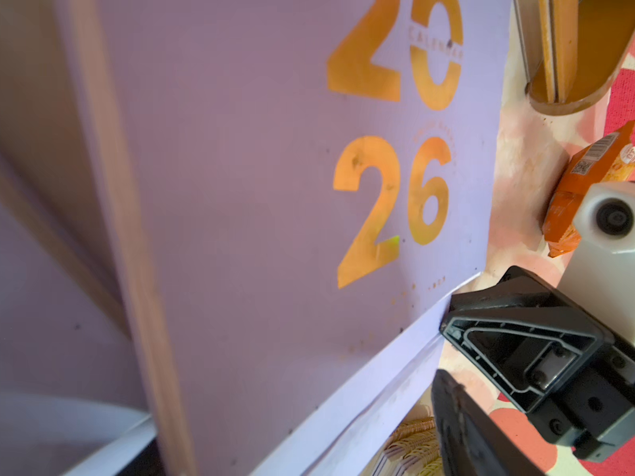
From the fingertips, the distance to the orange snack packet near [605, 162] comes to 36 centimeters.
